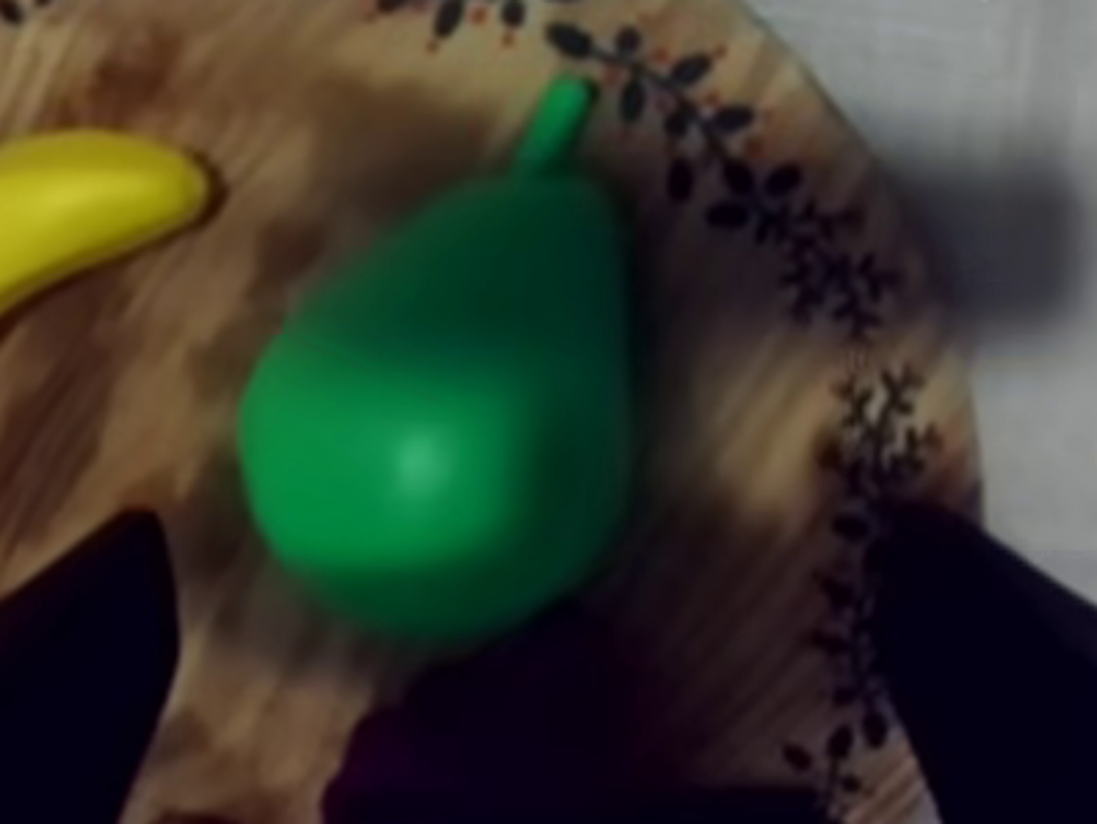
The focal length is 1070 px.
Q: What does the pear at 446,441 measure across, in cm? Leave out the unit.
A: 7.6
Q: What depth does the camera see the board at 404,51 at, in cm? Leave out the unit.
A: 20.4
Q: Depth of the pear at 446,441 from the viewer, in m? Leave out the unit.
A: 0.164
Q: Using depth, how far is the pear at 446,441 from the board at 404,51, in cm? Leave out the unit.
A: 8.3
